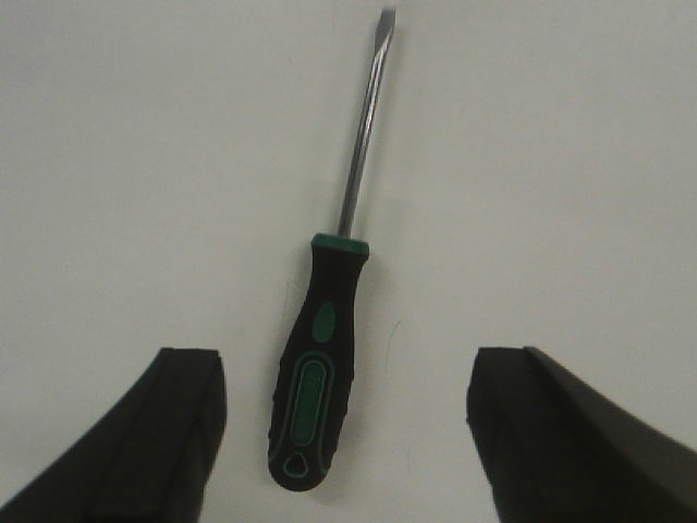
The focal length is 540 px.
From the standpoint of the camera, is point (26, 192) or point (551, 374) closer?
point (551, 374)

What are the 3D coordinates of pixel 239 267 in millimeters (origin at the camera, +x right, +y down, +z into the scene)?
(-50, 11, 250)

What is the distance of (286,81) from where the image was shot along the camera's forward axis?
0.250 metres

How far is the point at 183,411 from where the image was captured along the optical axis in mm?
90

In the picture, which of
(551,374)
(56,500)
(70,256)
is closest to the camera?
(56,500)

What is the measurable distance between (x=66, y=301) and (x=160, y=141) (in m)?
0.084

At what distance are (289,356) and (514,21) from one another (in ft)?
0.589

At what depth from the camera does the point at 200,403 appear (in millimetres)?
93

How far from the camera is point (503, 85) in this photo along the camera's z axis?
0.802 ft

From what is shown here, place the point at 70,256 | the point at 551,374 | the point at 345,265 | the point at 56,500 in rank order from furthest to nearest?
the point at 70,256, the point at 345,265, the point at 551,374, the point at 56,500

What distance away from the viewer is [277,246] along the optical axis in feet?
0.819

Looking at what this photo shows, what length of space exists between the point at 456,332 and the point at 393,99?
0.358 ft

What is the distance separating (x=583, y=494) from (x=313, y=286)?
15.9cm

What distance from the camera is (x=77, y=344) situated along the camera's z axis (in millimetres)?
243

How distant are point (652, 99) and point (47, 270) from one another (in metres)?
0.281

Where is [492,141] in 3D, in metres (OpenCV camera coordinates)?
(0.066, -0.046, 0.242)

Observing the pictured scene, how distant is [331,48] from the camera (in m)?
0.249

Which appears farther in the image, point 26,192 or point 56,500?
point 26,192

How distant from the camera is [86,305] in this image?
0.244m

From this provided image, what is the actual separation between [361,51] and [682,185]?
0.505 ft

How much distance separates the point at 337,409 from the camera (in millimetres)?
221

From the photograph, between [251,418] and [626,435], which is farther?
[251,418]

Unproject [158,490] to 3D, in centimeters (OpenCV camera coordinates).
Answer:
(-2.5, 3.3, 7.3)
